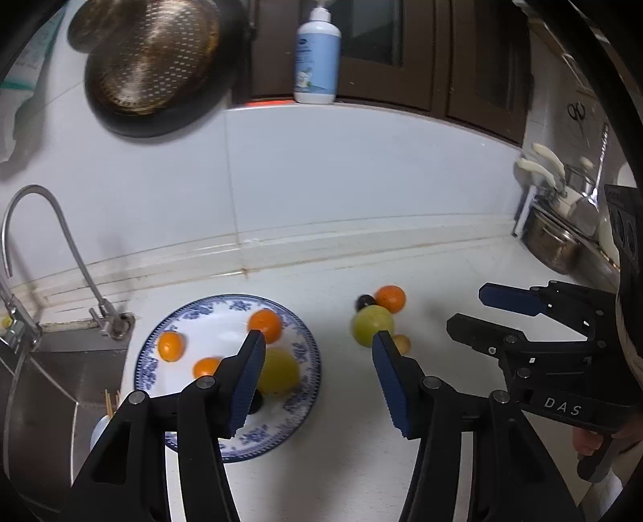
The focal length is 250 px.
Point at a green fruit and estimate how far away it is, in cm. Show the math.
Position in the image: (373, 318)
Edge pixels: (353, 334), (391, 314)
Apparent span = sqrt((391 - 353)**2 + (334 - 314)**2) = 43 px
True span ~ 5.0 cm
Depth = focal length * true span / apparent span = 250 * 5.0 / 43 = 29.1 cm
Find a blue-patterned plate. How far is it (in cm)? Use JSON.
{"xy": [211, 325], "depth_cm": 29.2}
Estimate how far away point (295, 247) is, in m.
0.391
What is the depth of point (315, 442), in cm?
19.2
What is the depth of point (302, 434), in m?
0.198
